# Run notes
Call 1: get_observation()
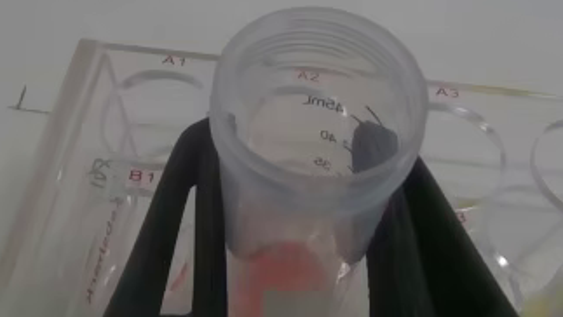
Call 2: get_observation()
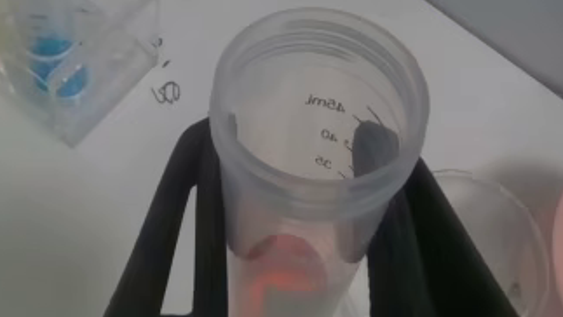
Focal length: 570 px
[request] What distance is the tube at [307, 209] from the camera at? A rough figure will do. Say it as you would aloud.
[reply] Nine centimetres.
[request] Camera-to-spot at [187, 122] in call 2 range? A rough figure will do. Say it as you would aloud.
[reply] Thirty-six centimetres.
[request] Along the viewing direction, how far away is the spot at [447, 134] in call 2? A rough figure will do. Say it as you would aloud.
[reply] Forty centimetres.
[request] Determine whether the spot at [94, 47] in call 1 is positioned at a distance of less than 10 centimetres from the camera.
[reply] No.
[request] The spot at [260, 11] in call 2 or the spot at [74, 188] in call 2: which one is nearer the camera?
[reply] The spot at [74, 188] in call 2.
